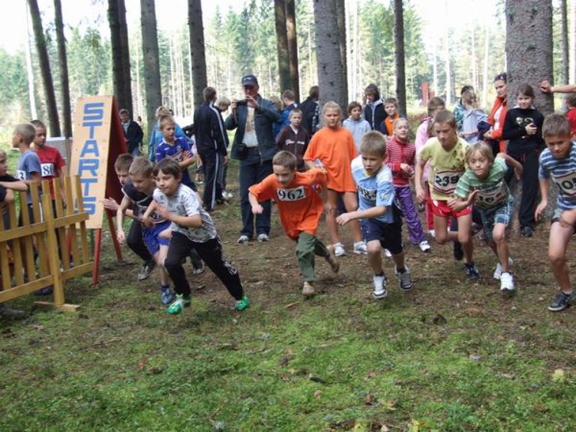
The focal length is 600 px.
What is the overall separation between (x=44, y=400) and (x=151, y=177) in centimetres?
323

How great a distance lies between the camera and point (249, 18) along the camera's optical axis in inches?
753

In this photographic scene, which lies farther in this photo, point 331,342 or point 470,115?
point 470,115

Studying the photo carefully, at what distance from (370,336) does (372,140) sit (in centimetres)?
196

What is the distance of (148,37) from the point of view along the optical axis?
14.8 m

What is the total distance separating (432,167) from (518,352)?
9.00 feet

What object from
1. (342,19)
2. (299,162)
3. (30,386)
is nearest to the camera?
(30,386)

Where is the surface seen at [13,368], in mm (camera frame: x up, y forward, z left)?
(-1296, 5098, 2331)

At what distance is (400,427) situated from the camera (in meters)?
3.73

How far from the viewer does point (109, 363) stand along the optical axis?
202 inches

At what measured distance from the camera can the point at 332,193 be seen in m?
8.53

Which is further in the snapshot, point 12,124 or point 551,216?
point 12,124

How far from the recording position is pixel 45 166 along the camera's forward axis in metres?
8.21

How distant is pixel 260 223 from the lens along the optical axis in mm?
9711

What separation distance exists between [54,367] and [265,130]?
18.7ft

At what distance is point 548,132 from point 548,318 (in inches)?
65.0

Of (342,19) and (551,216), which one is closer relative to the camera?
(551,216)

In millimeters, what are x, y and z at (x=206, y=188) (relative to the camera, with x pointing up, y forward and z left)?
(555, 12219, 1664)

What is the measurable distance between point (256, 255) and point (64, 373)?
13.4 ft

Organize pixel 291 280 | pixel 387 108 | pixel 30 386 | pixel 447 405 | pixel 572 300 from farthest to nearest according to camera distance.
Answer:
pixel 387 108 → pixel 291 280 → pixel 572 300 → pixel 30 386 → pixel 447 405

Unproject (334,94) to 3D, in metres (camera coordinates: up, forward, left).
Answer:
(2.11, 10.46, -0.81)

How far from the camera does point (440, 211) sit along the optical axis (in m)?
6.84

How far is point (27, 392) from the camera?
457cm
